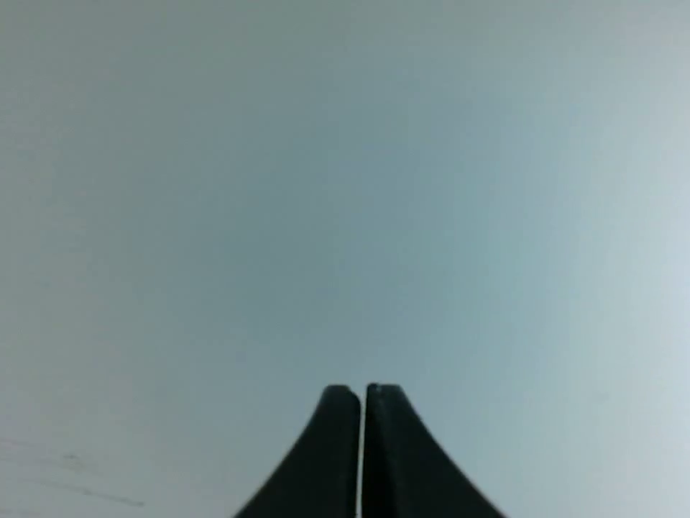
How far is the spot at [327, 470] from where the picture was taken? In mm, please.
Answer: Approx. 84 millimetres.
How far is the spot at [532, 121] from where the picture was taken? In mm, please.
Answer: Approx. 309 millimetres.
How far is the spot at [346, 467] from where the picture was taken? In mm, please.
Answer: Approx. 85 millimetres.
